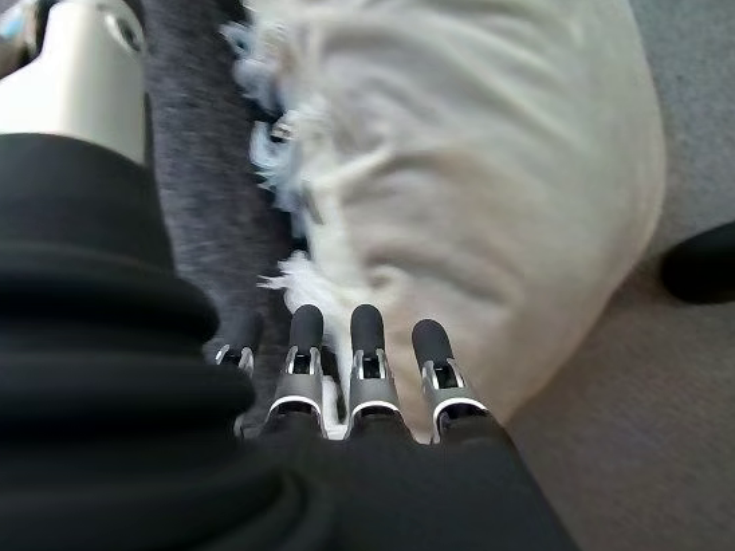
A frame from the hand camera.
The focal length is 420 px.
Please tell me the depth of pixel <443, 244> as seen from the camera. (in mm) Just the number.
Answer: 198
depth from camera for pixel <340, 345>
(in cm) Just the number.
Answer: 21.8
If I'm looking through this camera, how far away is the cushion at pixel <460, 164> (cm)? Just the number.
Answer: 19.7
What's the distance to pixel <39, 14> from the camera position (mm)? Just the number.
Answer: 58
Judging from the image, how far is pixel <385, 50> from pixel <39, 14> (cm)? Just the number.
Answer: 16.3
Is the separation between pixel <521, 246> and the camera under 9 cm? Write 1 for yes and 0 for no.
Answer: 0
